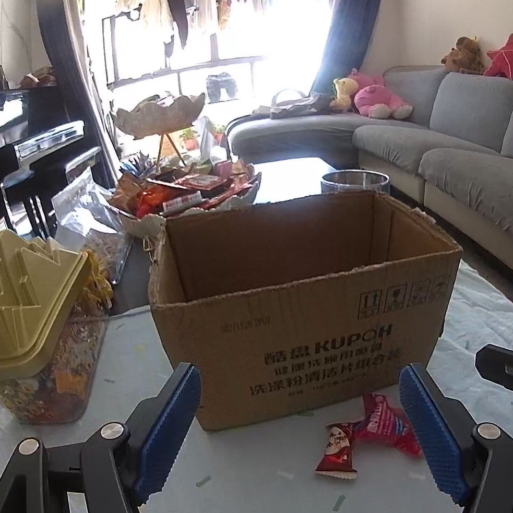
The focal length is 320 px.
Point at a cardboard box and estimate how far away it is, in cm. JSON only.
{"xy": [296, 306], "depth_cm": 20.5}
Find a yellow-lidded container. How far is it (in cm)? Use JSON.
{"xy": [35, 343], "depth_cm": 21.8}
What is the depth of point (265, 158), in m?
1.85
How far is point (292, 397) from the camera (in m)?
0.26
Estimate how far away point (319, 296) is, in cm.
20.6
